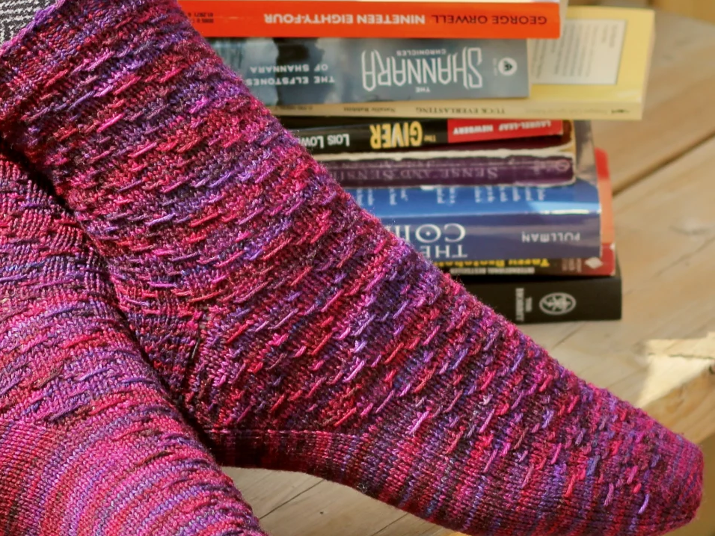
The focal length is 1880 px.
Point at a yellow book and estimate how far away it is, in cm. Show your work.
Pixel: (558, 76)
Endpoints: (278, 114), (652, 49)
Size in the image = sqrt((652 - 278)^2 + (114 - 49)^2) = 380 px
True size ≈ 17.6 cm
Distance = focal length * true size / size in the image = 1880 * 17.6 / 380 = 87.1 cm
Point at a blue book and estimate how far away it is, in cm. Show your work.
Pixel: (496, 217)
Endpoints: (361, 206), (598, 213)
Size in the image = sqrt((598 - 361)^2 + (213 - 206)^2) = 237 px
True size ≈ 10.7 cm
Distance = focal length * true size / size in the image = 1880 * 10.7 / 237 = 84.9 cm
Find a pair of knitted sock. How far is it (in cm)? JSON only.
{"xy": [220, 336], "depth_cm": 67.2}
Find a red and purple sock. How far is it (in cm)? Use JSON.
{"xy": [307, 292], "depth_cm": 66.8}
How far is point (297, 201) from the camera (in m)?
0.663
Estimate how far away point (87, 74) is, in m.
0.643
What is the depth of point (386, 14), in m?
0.842
